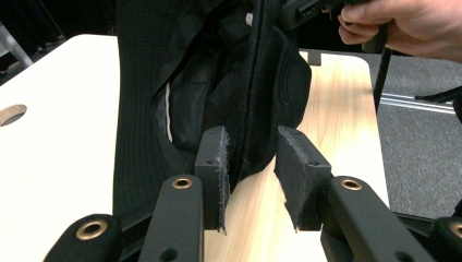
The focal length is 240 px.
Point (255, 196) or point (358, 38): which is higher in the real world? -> point (358, 38)
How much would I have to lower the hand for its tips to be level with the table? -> 13.5 centimeters
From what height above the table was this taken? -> 22.5 centimeters
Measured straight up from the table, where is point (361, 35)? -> 9.3 centimeters
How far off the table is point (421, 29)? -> 10.9 centimeters
